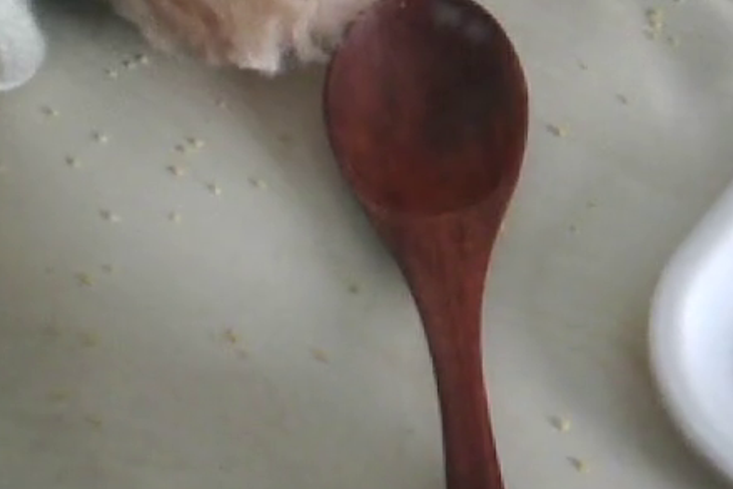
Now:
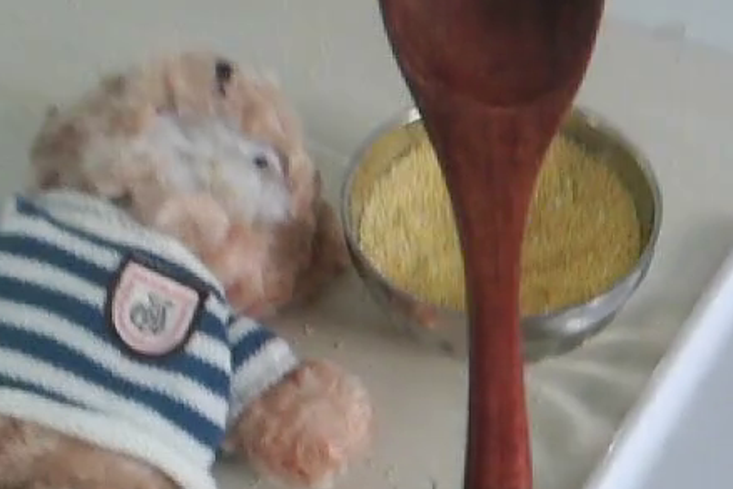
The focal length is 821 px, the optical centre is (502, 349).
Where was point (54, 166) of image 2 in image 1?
out of view
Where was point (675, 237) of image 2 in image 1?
out of view
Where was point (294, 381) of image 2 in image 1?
out of view
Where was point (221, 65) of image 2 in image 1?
out of view
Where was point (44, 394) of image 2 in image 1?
out of view
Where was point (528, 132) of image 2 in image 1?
moved
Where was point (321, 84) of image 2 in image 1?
out of view
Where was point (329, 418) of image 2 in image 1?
out of view
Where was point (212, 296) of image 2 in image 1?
out of view
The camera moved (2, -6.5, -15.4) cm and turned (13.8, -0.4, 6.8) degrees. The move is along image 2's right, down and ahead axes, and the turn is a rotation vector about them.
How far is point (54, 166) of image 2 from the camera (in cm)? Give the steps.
Same point in image 1: out of view, so can't triangulate
Depth by eye ≈ 32.5 cm
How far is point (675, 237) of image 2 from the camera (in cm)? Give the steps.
Same point in image 1: out of view, so can't triangulate
Depth by eye ≈ 43.8 cm
